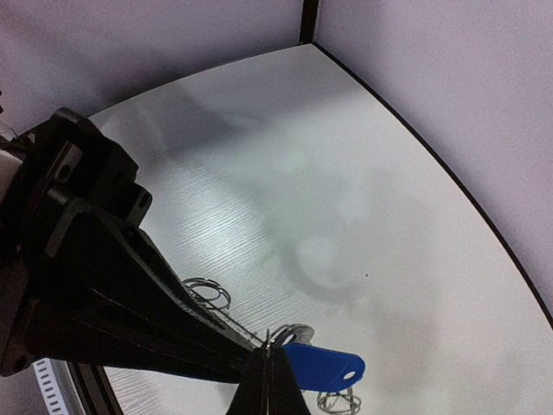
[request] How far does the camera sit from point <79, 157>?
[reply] about 9 cm
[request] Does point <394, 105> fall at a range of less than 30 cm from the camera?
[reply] no
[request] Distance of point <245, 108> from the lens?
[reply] about 58 cm
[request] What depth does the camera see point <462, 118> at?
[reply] about 46 cm
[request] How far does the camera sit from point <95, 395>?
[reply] about 31 cm
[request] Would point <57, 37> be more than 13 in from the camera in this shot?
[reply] yes
